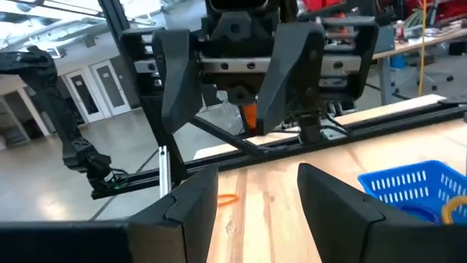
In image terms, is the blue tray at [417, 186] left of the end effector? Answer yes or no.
no
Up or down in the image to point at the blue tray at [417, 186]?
down
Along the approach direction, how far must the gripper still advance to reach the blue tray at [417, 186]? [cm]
19.9 cm
